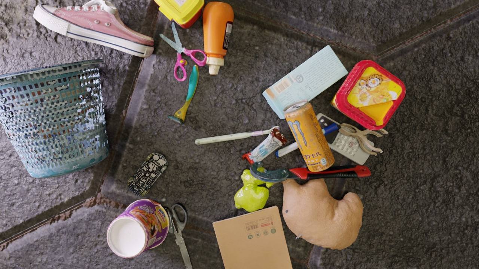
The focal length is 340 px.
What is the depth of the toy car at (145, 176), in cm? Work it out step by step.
Edge pixels: (163, 155), (133, 192)
Actual span parallel to the image plane ≈ 10.6 cm
Span in pixels = √((163 - 133)² + (192 - 155)²) = 48 px
Depth = focal length · actual span / span in pixels = 340 · 10.6 / 48 = 75.1 cm
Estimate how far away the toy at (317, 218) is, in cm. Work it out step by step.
Edge pixels: (282, 212), (363, 212)
Actual span parallel to the image plane ≈ 17.5 cm
Span in pixels = 363 - 282 = 81 px
Depth = focal length · actual span / span in pixels = 340 · 17.5 / 81 = 73.5 cm
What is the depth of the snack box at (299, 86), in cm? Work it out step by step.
Edge pixels: (270, 107), (338, 58)
Actual span parallel to the image plane ≈ 18.2 cm
Span in pixels = √((338 - 270)² + (107 - 58)²) = 84 px
Depth = focal length · actual span / span in pixels = 340 · 18.2 / 84 = 73.7 cm
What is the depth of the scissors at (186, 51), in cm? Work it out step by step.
Edge pixels: (171, 24), (206, 60)
Actual span parallel to the image plane ≈ 10.9 cm
Span in pixels = √((206 - 171)² + (60 - 24)²) = 50 px
Depth = focal length · actual span / span in pixels = 340 · 10.9 / 50 = 74.1 cm
